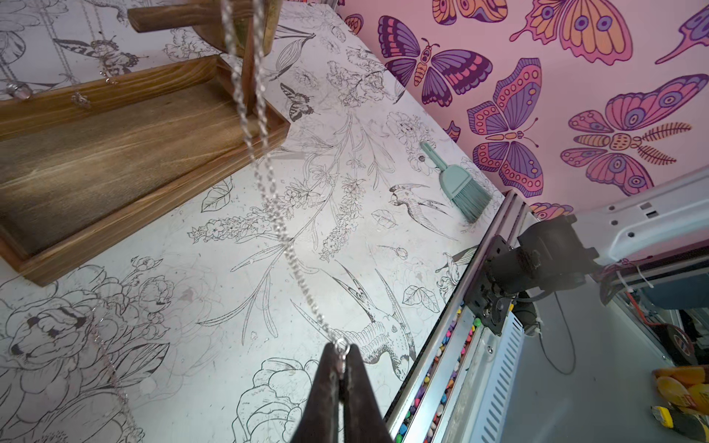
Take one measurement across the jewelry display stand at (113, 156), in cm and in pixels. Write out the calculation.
Real span ≈ 17.0 cm
Endpoints: (97, 80), (131, 233)
Span in pixels = √((131 − 97)² + (233 − 80)²) = 157 px
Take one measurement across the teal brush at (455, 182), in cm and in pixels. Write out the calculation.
Real span ≈ 19.4 cm
Endpoints: (419, 143), (482, 211)
Span in pixels = √((482 − 419)² + (211 − 143)²) = 93 px
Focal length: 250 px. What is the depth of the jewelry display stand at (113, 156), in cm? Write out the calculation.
Depth = focal length × real span / span in pixels = 250 × 17.0 / 157 = 27.1 cm
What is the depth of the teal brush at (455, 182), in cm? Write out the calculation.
Depth = focal length × real span / span in pixels = 250 × 19.4 / 93 = 52.2 cm
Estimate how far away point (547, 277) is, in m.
0.347
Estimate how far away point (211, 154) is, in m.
0.331
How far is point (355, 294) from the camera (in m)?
0.325
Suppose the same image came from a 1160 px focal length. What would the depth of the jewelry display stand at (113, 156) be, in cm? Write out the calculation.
Depth = focal length × real span / span in pixels = 1160 × 17.0 / 157 = 125.6 cm
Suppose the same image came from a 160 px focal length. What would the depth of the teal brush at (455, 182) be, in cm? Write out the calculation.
Depth = focal length × real span / span in pixels = 160 × 19.4 / 93 = 33.4 cm
